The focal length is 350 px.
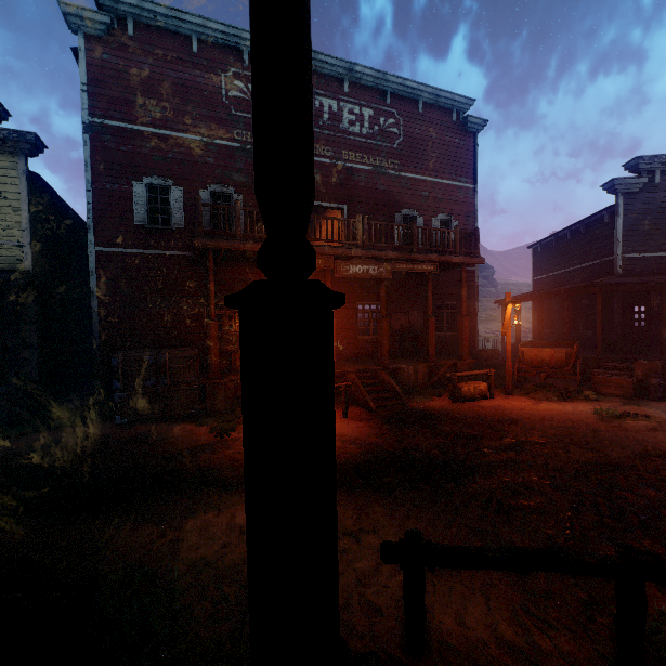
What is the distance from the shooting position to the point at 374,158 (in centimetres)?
1481

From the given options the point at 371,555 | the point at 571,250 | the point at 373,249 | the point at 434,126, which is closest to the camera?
the point at 371,555

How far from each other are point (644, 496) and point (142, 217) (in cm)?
1397

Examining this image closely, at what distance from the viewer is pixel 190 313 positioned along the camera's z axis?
39.8ft

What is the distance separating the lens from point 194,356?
981cm

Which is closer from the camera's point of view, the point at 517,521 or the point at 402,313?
the point at 517,521

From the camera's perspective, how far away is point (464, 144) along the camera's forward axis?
16.7 meters

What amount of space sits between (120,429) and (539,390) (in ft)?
40.6

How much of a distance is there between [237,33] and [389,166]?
7.22 metres

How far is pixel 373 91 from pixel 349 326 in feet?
32.7

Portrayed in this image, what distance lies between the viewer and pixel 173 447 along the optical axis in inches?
284

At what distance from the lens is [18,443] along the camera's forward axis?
774 centimetres

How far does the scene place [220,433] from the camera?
26.2 feet

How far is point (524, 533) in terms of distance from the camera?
13.3 feet

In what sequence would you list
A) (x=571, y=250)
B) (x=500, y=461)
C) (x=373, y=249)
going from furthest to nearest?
(x=571, y=250) → (x=373, y=249) → (x=500, y=461)

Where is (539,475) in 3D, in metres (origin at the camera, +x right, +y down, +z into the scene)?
(3.33, 2.30, 5.53)

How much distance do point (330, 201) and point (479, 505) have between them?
40.3 feet

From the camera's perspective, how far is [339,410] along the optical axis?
9.94 metres

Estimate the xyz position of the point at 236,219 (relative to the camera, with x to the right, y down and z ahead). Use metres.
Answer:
(-2.66, -3.14, 9.64)

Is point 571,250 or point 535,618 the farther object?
point 571,250

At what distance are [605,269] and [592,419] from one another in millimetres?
9973

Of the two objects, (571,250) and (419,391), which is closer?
(419,391)

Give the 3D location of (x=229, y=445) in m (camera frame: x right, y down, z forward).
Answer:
(-2.19, 2.38, 7.31)
